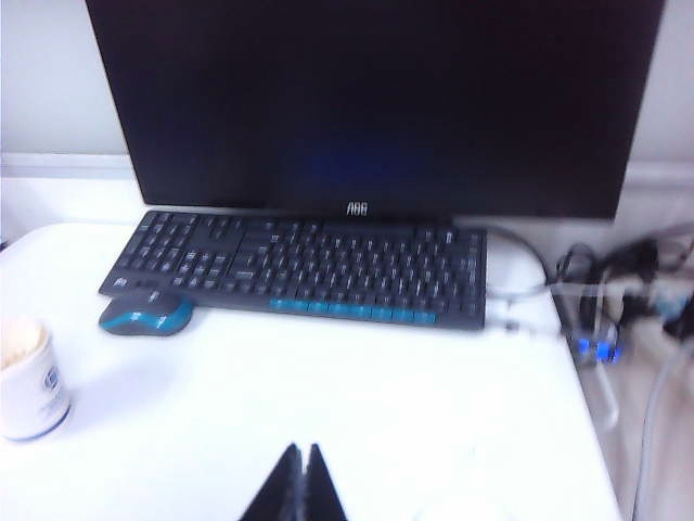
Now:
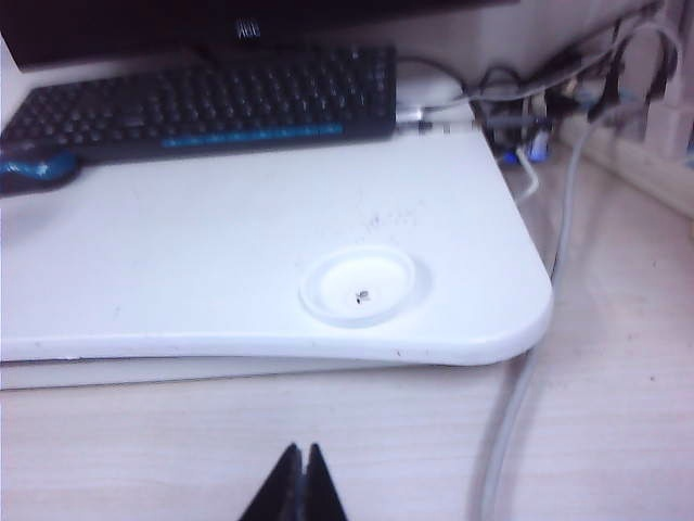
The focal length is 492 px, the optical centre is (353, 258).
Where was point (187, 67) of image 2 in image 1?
[293, 218]
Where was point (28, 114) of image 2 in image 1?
[146, 243]
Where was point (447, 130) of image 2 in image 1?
[533, 335]
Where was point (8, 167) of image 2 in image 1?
[132, 316]
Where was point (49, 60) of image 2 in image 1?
[172, 197]
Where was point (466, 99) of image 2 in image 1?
[549, 292]
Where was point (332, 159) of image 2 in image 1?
[424, 348]
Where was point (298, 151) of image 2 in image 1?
[391, 330]
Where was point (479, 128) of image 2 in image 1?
[564, 340]
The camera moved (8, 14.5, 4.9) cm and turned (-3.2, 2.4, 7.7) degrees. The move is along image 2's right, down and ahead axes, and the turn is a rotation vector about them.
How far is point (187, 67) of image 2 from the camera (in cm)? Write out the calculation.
Same point in image 1: (293, 218)
Lens distortion: small
Without the rotation = (293, 218) rotated by (3.2, -2.4, -7.7) degrees = (265, 200)
Disparity in y = 200 - 67 = 133 px
Pixels from centre = 200 - 258 = -58 px
Depth = (focal length · move down - pixels from centre · move ahead) / disparity = (492 · 14.5 - (-58) · 4.9) / 133 = (7134 - (-284.2)) / 133 = 7418.2 / 133 = 55.8 cm
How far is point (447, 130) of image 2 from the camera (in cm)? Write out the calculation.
Same point in image 1: (533, 335)
Lens distortion: small
Without the rotation = (533, 335) rotated by (3.2, -2.4, -7.7) degrees = (516, 283)
Disparity in y = 283 - 130 = 153 px
Pixels from centre = 283 - 258 = 25 px
Depth = (focal length · move down - pixels from centre · move ahead) / disparity = (492 · 14.5 - 25 · 4.9) / 153 = (7134 - 122.5) / 153 = 7011.5 / 153 = 45.8 cm
